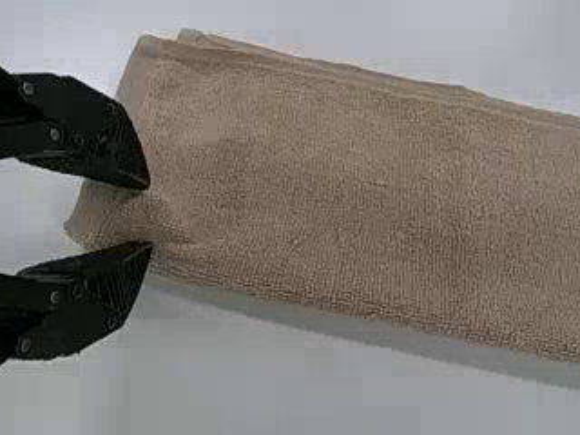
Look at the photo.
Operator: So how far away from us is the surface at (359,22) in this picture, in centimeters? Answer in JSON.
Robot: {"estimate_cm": 30.6}
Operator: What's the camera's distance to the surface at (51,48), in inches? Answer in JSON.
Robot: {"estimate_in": 10.4}
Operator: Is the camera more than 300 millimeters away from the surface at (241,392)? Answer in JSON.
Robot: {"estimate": false}
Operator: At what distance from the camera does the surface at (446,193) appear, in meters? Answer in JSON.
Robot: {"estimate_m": 0.220}
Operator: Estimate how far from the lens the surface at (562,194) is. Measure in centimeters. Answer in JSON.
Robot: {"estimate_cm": 23.1}
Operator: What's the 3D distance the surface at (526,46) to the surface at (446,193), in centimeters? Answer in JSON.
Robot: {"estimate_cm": 18.4}
